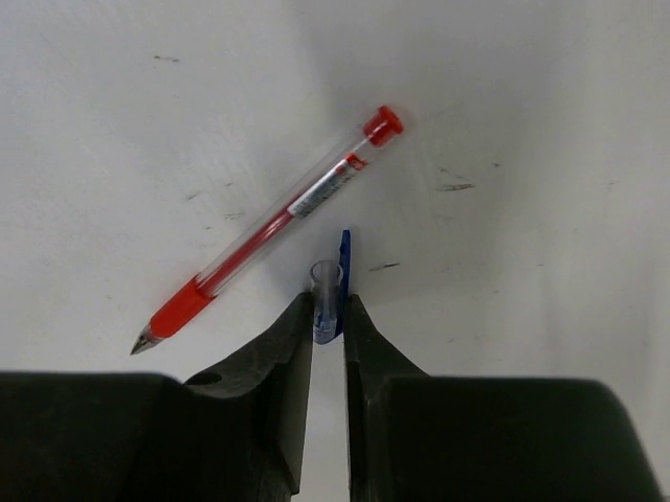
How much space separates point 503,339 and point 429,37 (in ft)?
0.391

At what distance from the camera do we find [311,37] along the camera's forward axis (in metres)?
0.093

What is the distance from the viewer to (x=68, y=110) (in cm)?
10.4

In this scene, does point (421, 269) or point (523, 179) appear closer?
point (523, 179)

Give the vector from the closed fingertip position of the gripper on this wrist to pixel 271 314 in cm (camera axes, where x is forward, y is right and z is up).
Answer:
(0.6, -2.2, -0.6)

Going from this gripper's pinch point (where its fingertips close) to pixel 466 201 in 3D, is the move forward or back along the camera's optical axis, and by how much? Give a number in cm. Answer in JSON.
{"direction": "back", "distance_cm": 2.7}

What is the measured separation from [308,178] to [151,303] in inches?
3.26

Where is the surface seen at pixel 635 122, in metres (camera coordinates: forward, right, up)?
(0.105, 0.076, 0.033)

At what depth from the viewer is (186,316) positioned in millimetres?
146

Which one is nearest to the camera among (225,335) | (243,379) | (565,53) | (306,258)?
(243,379)

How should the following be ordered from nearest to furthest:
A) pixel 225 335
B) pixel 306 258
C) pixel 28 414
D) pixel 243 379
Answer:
pixel 28 414
pixel 243 379
pixel 306 258
pixel 225 335

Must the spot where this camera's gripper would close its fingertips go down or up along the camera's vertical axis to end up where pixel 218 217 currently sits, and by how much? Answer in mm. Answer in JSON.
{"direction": "up", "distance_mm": 29}

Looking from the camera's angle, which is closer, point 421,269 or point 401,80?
point 401,80

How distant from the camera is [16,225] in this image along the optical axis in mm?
129

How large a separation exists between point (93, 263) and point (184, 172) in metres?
0.054

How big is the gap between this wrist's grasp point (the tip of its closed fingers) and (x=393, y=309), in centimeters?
2.4

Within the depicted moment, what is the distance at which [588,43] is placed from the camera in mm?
93

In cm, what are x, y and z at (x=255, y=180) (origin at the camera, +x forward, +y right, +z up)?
(11.8, -2.5, 1.9)

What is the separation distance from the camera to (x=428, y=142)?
0.360 ft

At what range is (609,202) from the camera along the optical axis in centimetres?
12.1

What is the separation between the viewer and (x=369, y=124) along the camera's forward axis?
103 millimetres

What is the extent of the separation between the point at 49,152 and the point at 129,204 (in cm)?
2.4

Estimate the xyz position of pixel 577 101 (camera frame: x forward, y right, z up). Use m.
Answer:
(0.102, 0.059, 0.037)

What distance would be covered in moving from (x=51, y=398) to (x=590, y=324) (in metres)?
0.174

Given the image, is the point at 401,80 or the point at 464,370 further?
the point at 464,370

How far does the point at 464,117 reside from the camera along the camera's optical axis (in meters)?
0.105

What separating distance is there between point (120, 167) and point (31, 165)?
0.025m
